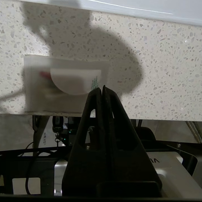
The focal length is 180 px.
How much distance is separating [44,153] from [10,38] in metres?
0.257

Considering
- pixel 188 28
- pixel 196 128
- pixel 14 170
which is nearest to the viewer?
pixel 188 28

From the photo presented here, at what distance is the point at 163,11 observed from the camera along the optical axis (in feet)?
0.712

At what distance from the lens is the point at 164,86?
0.251 metres

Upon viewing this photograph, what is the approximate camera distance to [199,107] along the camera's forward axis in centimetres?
27.7

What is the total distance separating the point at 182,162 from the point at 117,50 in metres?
0.336

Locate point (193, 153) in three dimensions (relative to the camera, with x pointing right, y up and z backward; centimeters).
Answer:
(20.9, -11.9, -42.9)

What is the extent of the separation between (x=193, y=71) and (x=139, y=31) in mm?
95

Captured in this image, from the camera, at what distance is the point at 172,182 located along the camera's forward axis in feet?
1.113

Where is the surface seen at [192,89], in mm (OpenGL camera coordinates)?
(125, 17, -262)

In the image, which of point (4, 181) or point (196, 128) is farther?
point (196, 128)

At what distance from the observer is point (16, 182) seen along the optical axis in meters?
0.352

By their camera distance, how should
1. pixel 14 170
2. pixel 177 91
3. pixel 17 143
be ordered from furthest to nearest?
1. pixel 17 143
2. pixel 14 170
3. pixel 177 91

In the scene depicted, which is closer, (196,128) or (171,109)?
(171,109)

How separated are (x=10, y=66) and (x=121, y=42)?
13.0 centimetres

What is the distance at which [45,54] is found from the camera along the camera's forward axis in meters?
0.204

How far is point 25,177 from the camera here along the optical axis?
349mm

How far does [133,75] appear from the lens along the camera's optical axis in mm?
236

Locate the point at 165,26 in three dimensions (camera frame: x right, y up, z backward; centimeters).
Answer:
(7.4, 8.8, -22.0)

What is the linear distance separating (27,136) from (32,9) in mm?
1164

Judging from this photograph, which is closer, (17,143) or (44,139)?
(44,139)

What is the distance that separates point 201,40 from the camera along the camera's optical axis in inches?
9.32

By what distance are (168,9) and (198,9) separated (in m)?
0.044
